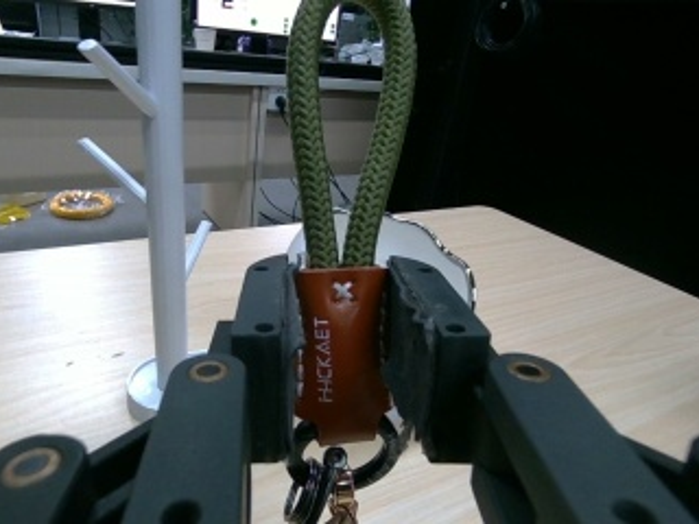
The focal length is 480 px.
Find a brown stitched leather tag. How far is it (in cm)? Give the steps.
Position in the image: (344, 400)
Edge pixels: (338, 270), (344, 442)
Size in pixels = √((344 - 338)² + (442 - 270)²) = 172 px
Actual size ≈ 3.6 cm
Depth = focal length × actual size / size in pixels = 480 × 3.6 / 172 = 10.0 cm
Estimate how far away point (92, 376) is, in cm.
32.6
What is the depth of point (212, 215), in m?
1.999
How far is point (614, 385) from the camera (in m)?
0.377
